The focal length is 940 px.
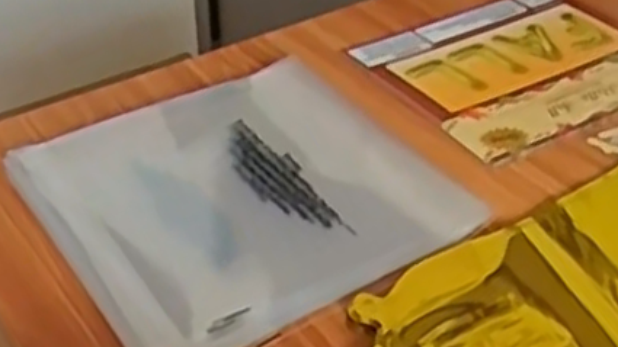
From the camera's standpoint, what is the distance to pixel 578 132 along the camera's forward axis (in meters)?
0.599

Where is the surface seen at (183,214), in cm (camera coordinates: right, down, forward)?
(-7.1, 2.3, 53.2)

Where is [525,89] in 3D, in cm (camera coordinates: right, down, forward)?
(14.2, -5.5, 63.7)

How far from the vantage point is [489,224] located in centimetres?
51.7

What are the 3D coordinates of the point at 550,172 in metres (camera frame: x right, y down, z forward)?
(0.142, -0.001, 0.568)

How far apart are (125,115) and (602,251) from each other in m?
0.302

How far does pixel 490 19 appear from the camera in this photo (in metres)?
0.712

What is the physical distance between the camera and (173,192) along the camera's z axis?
0.546 metres

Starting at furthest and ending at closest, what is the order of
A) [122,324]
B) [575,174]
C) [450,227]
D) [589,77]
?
[589,77], [575,174], [450,227], [122,324]

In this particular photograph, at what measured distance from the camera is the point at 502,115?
61.0 centimetres

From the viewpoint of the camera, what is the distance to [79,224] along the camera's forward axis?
20.80 inches

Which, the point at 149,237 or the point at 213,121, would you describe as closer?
the point at 149,237

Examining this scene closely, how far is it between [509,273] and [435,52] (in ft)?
0.746

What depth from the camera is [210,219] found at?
0.521 metres

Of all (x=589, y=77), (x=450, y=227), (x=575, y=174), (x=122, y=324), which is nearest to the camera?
(x=122, y=324)

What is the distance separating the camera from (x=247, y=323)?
1.511 ft

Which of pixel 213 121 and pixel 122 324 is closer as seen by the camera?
pixel 122 324

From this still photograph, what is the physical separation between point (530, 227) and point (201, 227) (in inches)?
7.05

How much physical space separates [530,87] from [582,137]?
60 millimetres

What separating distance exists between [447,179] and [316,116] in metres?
0.097

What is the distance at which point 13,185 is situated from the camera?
55.6 centimetres

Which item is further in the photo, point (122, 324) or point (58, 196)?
point (58, 196)

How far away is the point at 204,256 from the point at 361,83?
0.204 m
